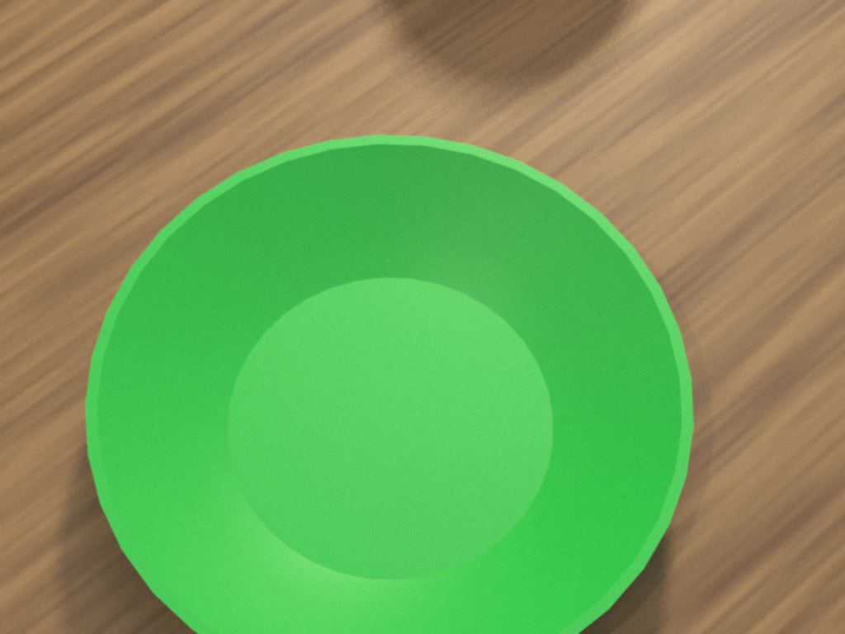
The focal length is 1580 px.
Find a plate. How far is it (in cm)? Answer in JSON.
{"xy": [389, 399], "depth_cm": 43.1}
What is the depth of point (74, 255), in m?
0.453
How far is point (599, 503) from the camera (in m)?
0.409
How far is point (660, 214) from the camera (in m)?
0.462
